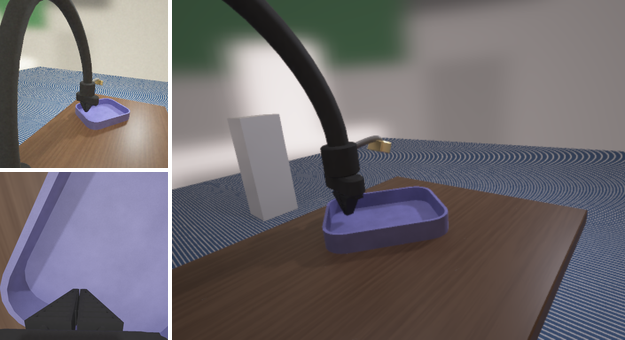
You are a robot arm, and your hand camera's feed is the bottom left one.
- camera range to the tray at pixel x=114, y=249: 13.6 centimeters
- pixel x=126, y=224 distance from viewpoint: 12.8 centimeters
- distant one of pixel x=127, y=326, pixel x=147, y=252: pixel x=127, y=326
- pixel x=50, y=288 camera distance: 15.5 centimeters
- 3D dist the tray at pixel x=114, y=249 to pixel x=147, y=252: 3.2 centimeters
